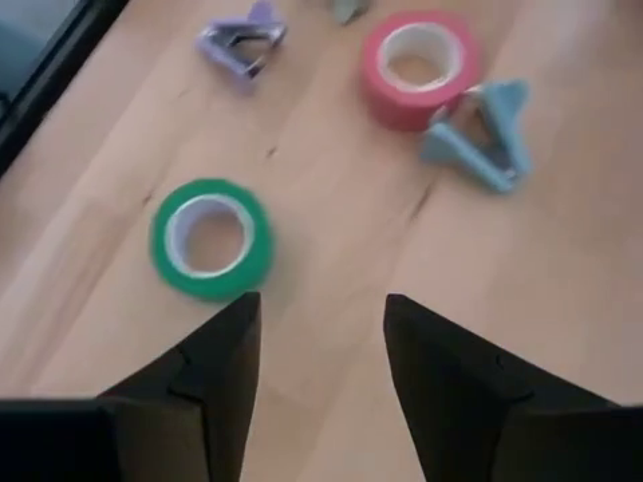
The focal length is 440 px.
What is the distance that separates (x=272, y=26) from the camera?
24.9 cm

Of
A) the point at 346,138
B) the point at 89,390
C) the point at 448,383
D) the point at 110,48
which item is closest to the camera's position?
the point at 448,383

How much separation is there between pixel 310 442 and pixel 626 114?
24.5 centimetres

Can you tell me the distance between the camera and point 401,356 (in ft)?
0.313

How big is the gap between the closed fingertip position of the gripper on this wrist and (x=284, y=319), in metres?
0.117

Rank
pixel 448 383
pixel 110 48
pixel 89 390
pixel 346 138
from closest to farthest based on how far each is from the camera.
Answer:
pixel 448 383 < pixel 89 390 < pixel 346 138 < pixel 110 48

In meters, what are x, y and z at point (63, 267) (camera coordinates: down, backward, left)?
(0.015, -0.232, 0.144)

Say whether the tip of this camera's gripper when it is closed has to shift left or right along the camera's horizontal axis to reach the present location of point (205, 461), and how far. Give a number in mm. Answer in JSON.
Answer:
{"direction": "left", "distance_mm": 18}

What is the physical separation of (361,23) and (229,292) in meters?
0.186

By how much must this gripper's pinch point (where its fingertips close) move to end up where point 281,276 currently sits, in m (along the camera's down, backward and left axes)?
(0.000, -0.120, 0.023)

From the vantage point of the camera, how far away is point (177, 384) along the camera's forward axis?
0.061m

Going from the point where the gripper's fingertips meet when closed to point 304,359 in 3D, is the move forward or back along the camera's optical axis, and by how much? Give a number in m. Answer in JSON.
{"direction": "forward", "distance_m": 0.108}

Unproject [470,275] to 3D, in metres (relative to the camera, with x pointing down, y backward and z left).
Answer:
(0.017, -0.229, -0.076)

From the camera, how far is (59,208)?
24.2 cm

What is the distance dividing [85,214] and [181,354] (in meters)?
0.206

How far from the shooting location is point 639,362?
0.217 meters

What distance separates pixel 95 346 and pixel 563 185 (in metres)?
0.263

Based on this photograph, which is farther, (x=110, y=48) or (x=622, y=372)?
(x=110, y=48)

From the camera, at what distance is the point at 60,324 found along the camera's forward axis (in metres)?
0.223

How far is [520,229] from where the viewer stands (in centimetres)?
23.5

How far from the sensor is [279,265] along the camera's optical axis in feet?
0.758

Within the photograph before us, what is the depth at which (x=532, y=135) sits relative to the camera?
0.250 metres

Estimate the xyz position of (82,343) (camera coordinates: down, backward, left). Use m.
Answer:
(0.054, -0.220, 0.127)

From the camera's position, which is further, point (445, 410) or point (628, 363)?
point (628, 363)

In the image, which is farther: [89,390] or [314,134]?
[314,134]

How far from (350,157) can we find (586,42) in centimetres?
15.6

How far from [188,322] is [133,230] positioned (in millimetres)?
62
